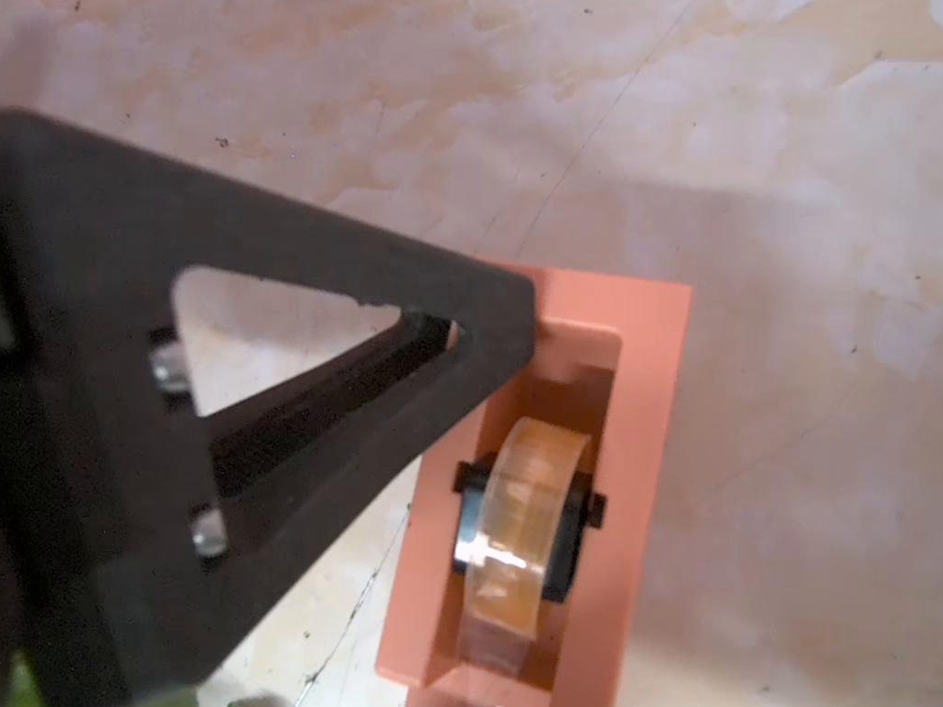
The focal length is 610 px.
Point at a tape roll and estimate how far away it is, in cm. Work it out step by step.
Location: (542, 451)
Edge pixels: (482, 665), (547, 424)
Apparent size = sqrt((547 - 482)^2 + (665 - 424)^2) = 250 px
Real size ≈ 4.7 cm
Depth = focal length * real size / apparent size = 610 * 4.7 / 250 = 11.5 cm
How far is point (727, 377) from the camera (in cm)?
16.3
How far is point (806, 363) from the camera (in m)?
0.158
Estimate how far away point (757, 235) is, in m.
0.166
